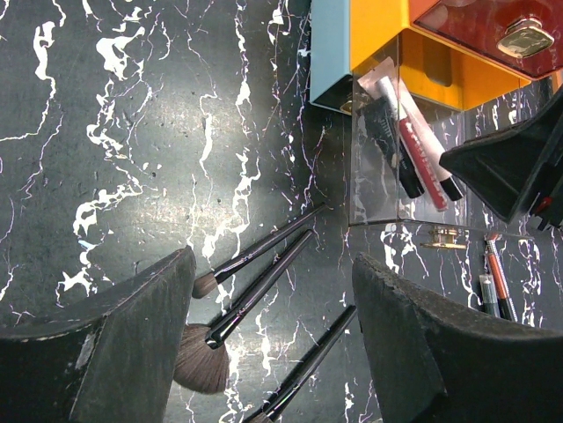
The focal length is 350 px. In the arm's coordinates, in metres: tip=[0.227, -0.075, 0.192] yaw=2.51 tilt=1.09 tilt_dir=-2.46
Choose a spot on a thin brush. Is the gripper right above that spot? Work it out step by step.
Thin brush: pixel (208, 282)
Going straight down, the gripper lands at: (184, 263)
Error right in the image ~ 0.020 m
Error up in the image ~ -0.016 m
Image right, in the arm's axes = (cos(yaw), sin(yaw)) = (cos(2.51), sin(2.51)) = (-0.807, 0.590)
Image up, in the arm's axes = (-sin(yaw), cos(yaw)) = (-0.590, -0.807)
Move = error right * image right + error up * image up = 0.020 * (-0.807, 0.590) + (-0.016) * (-0.590, -0.807) = (-0.007, 0.025) m
Target = tip + move = (0.227, -0.075) + (-0.007, 0.025) = (0.220, -0.050) m
Length of the move = sqrt((-0.007)**2 + 0.025**2) = 0.026 m
Lined up (within 0.02 m)? 0.026 >= 0.02, so no
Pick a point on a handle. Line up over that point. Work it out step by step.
Handle: pixel (220, 330)
Going straight down, the gripper lands at: (184, 263)
Error right in the image ~ 0.033 m
Error up in the image ~ -0.059 m
Image right, in the arm's axes = (cos(yaw), sin(yaw)) = (cos(2.51), sin(2.51)) = (-0.807, 0.590)
Image up, in the arm's axes = (-sin(yaw), cos(yaw)) = (-0.590, -0.807)
Move = error right * image right + error up * image up = 0.033 * (-0.807, 0.590) + (-0.059) * (-0.590, -0.807) = (0.008, 0.067) m
Target = tip + move = (0.227, -0.075) + (0.008, 0.067) = (0.235, -0.008) m
Length of the move = sqrt(0.008**2 + 0.067**2) = 0.067 m
Lined up already (within 0.02 m)? 0.067 >= 0.02, so no
